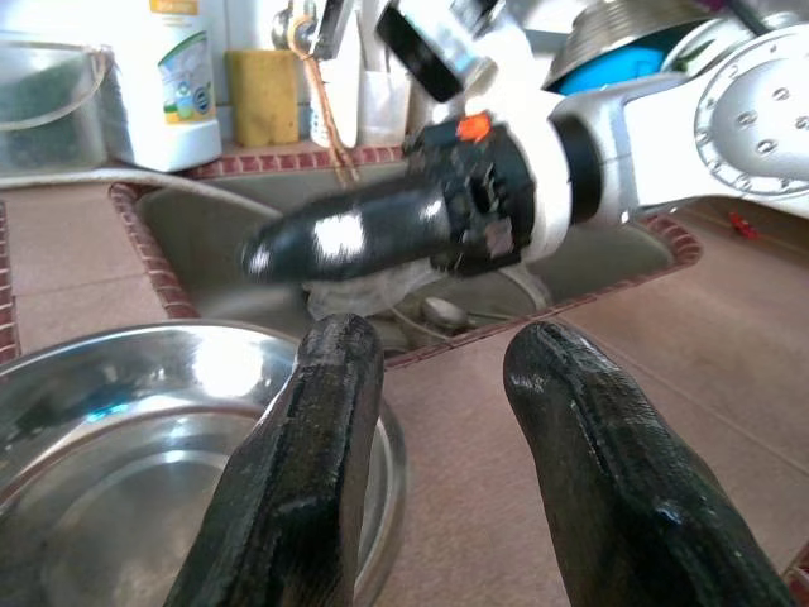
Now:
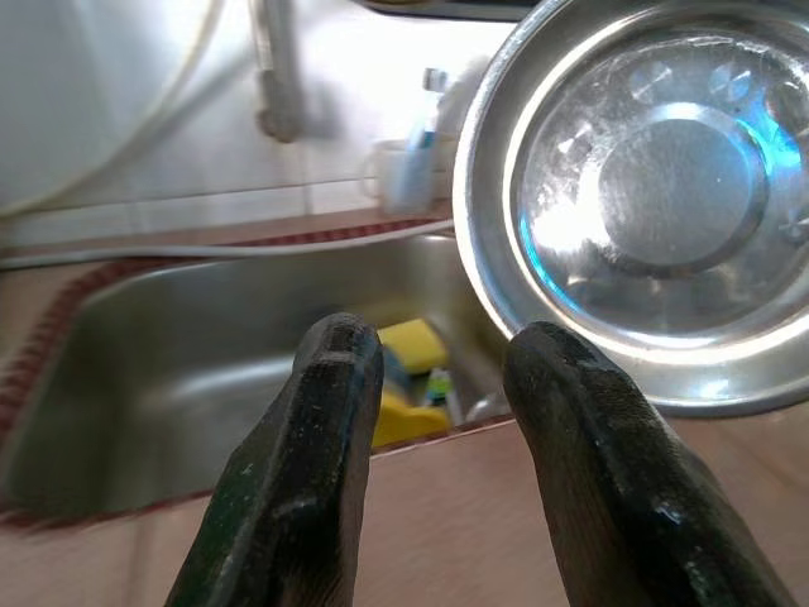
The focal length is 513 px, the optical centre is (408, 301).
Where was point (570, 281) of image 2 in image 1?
out of view
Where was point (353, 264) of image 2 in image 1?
out of view
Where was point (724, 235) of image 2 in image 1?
out of view
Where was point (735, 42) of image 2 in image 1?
out of view
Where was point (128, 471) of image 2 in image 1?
out of view
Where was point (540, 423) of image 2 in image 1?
on the gripper
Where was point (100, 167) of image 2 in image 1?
out of view
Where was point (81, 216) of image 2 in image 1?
out of view
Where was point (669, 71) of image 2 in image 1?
out of view
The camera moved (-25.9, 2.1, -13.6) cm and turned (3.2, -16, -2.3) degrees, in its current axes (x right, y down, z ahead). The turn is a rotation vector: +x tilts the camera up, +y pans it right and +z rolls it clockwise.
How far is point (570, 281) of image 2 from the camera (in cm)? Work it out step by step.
Match in image 1: out of view, so can't triangulate
Depth by eye ≈ 18.2 cm
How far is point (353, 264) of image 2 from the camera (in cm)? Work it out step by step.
Match in image 1: out of view, so can't triangulate
Depth by eye ≈ 55.7 cm
